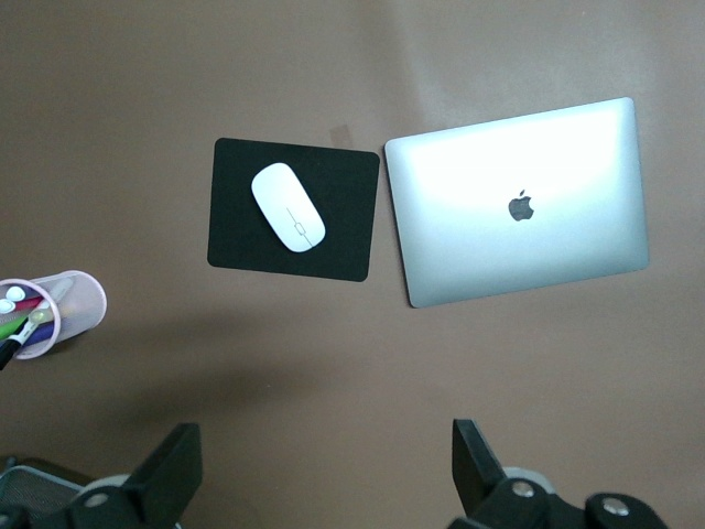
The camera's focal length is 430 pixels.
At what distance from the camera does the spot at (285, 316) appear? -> 55.2 cm
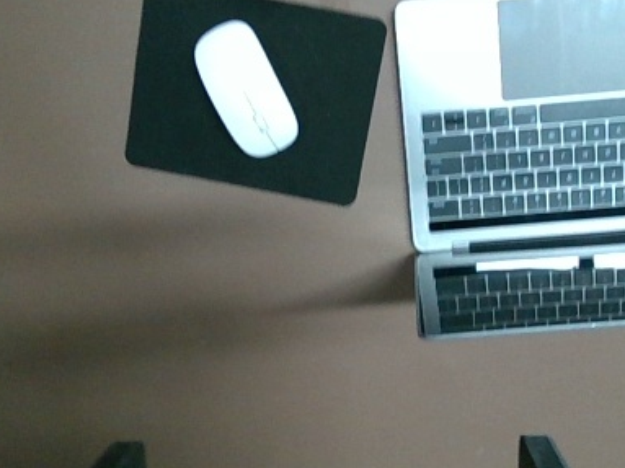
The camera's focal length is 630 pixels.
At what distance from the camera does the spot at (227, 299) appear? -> 58.7 cm
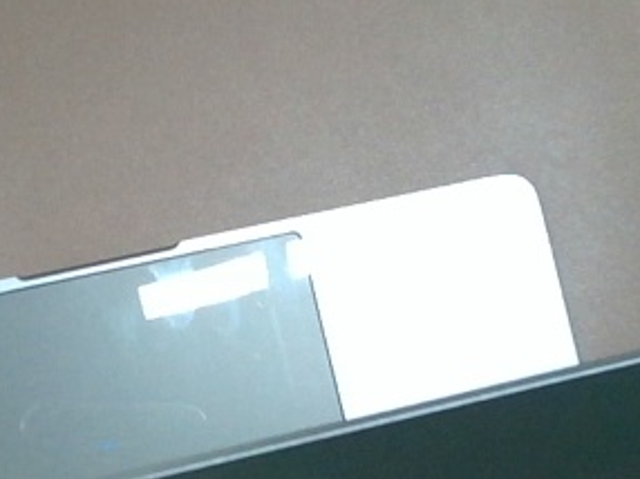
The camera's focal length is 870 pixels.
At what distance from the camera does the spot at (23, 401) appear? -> 26.2 cm
